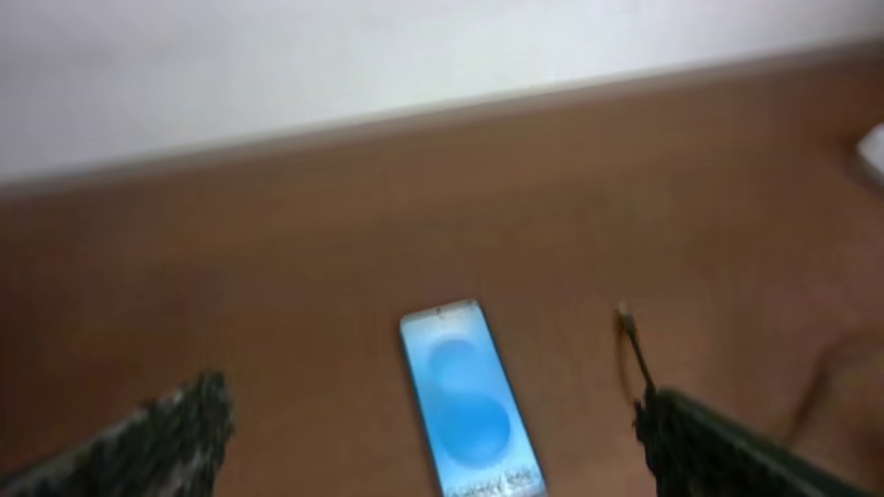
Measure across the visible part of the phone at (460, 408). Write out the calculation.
True size: about 7.3 cm
Endpoints: (424, 419), (512, 394)
Size in pixels = sqrt((512 - 424)^2 + (419 - 394)^2) = 91 px
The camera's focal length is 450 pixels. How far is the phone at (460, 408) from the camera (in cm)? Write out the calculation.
Depth = focal length * true size / size in pixels = 450 * 7.3 / 91 = 36.1 cm
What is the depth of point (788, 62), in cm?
63.6
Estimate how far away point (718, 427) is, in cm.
7.4
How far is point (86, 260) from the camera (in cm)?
43.8
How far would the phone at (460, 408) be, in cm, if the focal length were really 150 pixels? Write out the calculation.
Depth = focal length * true size / size in pixels = 150 * 7.3 / 91 = 12.0 cm
